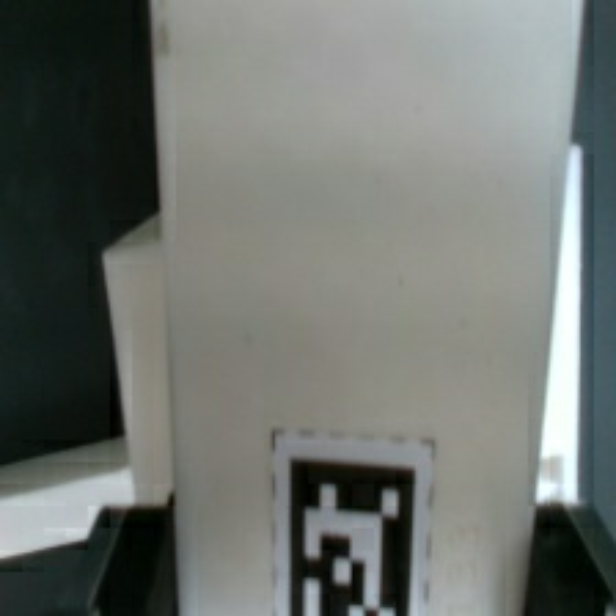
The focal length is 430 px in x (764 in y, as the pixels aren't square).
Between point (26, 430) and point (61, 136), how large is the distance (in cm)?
10.5

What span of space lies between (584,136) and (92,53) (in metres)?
0.27

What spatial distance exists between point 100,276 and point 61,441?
0.07 metres

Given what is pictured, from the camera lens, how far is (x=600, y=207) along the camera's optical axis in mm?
239

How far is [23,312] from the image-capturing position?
0.26 meters

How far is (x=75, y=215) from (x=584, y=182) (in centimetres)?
28.4

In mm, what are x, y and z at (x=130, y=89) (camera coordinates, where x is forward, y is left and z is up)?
(240, 100, 66)

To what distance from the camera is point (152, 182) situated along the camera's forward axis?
24.7 centimetres

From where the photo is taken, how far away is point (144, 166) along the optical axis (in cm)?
24.5

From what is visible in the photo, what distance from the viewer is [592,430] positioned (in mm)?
258

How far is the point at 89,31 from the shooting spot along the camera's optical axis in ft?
0.78

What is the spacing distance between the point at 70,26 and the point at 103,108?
1.14 inches

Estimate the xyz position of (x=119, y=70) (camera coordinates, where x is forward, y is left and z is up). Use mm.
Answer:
(239, 106, 72)

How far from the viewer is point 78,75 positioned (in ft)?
0.79

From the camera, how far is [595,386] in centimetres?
25.4

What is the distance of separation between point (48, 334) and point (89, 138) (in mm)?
72

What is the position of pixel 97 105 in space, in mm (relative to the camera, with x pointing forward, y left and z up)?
(242, 119, 62)

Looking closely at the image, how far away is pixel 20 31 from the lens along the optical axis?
0.24m
